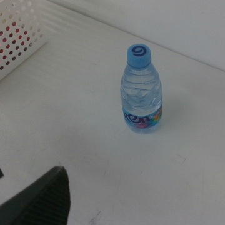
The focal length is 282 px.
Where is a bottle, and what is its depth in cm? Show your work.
Pixel: (141, 90)
Endpoints: (120, 87), (162, 87)
Apparent size = 162 - 120 = 42 px
Real size ≈ 6.0 cm
Depth = focal length · real size / apparent size = 282 · 6.0 / 42 = 40.3 cm
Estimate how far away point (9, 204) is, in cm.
8.6
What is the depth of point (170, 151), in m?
0.459
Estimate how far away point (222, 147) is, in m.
0.462
